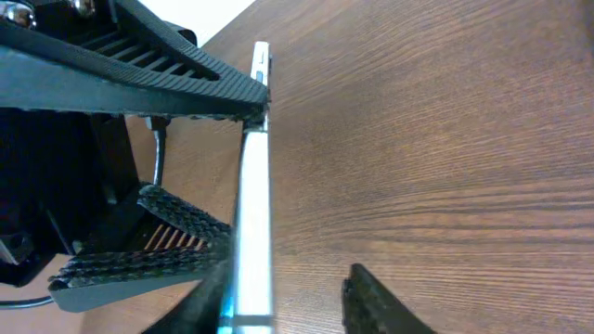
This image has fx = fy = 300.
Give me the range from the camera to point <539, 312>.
~6.8 inches
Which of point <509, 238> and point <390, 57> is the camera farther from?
point <390, 57>
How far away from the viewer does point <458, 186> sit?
~8.6 inches
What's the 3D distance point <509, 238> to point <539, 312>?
~1.7 inches
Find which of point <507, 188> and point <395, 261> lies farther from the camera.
point <395, 261>
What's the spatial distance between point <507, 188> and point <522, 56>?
~3.8 inches
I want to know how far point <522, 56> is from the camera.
~8.4 inches
